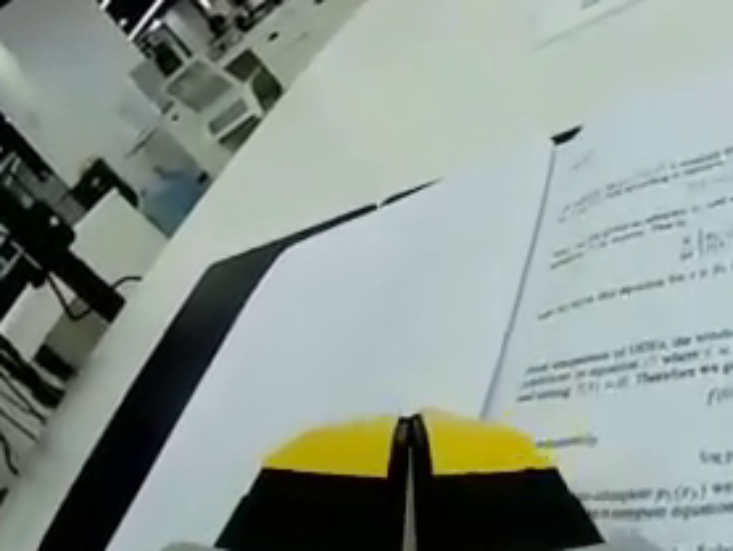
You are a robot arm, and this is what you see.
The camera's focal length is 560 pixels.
From this vantage point, how far off is the surface at [602, 96], in cm? Tell me briefly.
It's 20.6 centimeters away.
camera to the surface at [649, 481] distance pls
[cm] Tell me briefly.
The depth is 9.3 centimeters.
Need depth of the surface at [25, 473] from the camera. [cm] Tell me briefly.
The surface at [25, 473] sits about 40.9 centimeters away.
what depth is the surface at [423, 243] at
[cm] Tell me briefly.
Somewhere near 21.7 centimeters.
Estimate how far from the lens the surface at [138, 188] is. [cm] Tell me briefly.
418.4 centimeters.
between the surface at [338, 9] and the surface at [497, 249] which is further from camera
Tell me briefly.
The surface at [338, 9], by depth.
